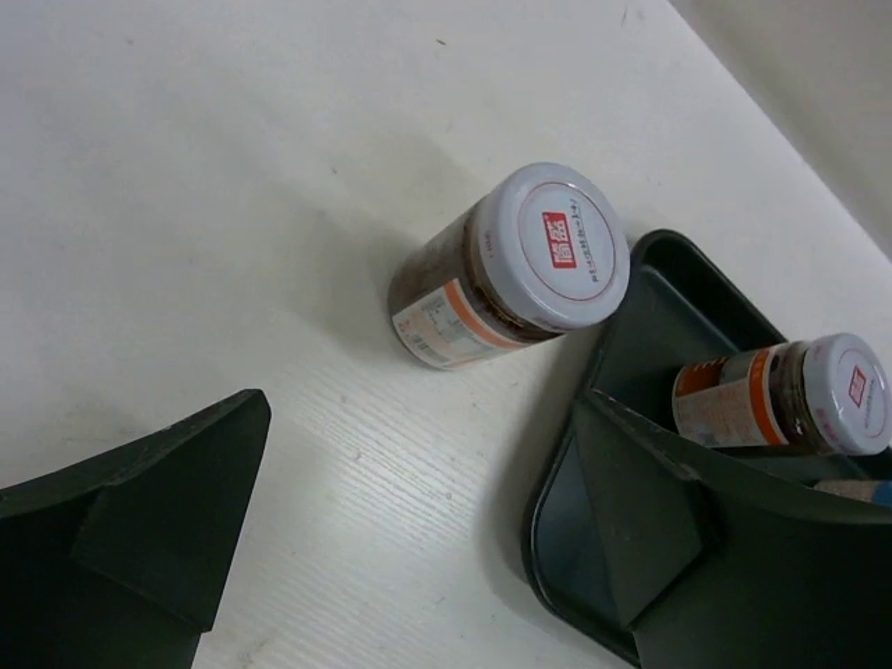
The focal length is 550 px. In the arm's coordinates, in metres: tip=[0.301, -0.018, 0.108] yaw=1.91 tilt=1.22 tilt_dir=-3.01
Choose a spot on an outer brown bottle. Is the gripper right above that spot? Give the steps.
Outer brown bottle: pixel (516, 272)
Going straight down, the gripper lands at: (312, 437)
Gap right in the image ~ 0.036 m
Gap up in the image ~ 0.046 m
Image right, in the arm's axes = (cos(yaw), sin(yaw)) = (cos(1.91), sin(1.91)) = (-0.333, 0.943)
Image up, in the arm's axes = (-sin(yaw), cos(yaw)) = (-0.943, -0.333)
Move = gap right * image right + gap up * image up = 0.036 * (-0.333, 0.943) + 0.046 * (-0.943, -0.333) = (-0.055, 0.019) m
New position = tip + move = (0.301, -0.018) + (-0.055, 0.019) = (0.246, 0.001) m
Length of the move = sqrt((-0.055)**2 + 0.019**2) = 0.058 m
Lined up (within 0.02 m)? 0.058 >= 0.02, so no
